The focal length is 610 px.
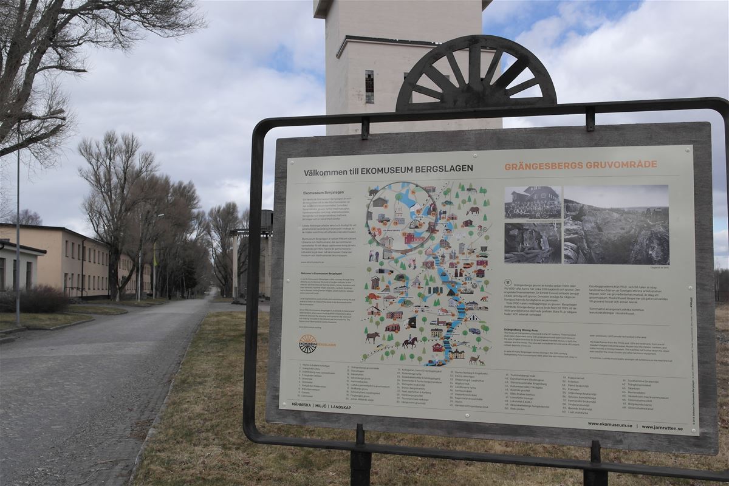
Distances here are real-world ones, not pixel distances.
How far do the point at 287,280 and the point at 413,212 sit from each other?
80cm

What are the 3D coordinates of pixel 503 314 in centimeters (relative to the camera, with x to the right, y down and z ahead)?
(71, 37, 311)

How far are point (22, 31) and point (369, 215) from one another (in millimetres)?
20828

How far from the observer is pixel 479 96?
143 inches

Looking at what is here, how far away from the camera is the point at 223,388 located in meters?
8.92

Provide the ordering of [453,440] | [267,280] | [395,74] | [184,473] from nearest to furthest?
[184,473] < [453,440] < [395,74] < [267,280]

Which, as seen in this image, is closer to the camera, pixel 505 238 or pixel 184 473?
pixel 505 238

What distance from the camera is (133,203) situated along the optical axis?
177ft

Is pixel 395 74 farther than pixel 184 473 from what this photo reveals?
Yes

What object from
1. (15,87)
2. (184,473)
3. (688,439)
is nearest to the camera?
(688,439)

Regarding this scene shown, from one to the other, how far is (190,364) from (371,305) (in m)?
9.48

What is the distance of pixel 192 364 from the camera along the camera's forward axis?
38.8 feet

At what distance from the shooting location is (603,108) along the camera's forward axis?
3129mm

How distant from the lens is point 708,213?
302 cm

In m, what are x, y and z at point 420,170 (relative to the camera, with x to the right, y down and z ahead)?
(0.31, -0.40, 3.30)

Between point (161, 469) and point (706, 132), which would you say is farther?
point (161, 469)

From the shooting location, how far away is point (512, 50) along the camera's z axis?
3.76 meters

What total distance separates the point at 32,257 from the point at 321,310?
4670cm

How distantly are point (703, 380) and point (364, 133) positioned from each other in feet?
6.98

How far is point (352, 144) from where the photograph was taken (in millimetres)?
3422

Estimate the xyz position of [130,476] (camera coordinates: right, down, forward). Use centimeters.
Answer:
(-200, 200, 519)

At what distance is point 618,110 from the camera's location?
3.12m

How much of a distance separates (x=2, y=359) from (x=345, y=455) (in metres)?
11.6
